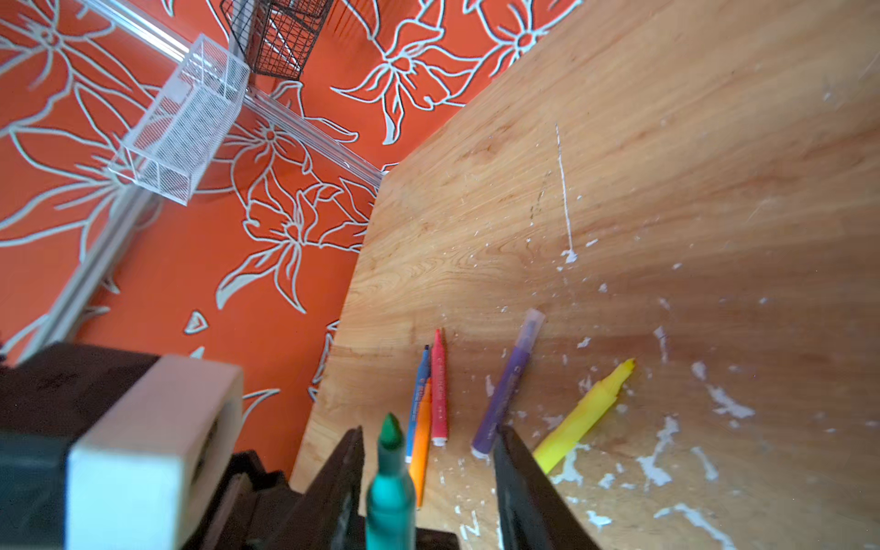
**Does the yellow pen seen at [600, 398] lie left or right of the jaws?**
The yellow pen seen at [600, 398]? right.

**What's the remaining forward stroke to the yellow pen seen at [600, 398] (centimetres)?**
Around 8.7 centimetres to go.

**The gripper tips — how far from the blue pen seen at [423, 373] (centimetres)?**
29.3 centimetres, roughly.

**How far off are the gripper fingertips from the purple pen seen at [481, 448] (centimetres)?**
About 21.1 centimetres straight-line.

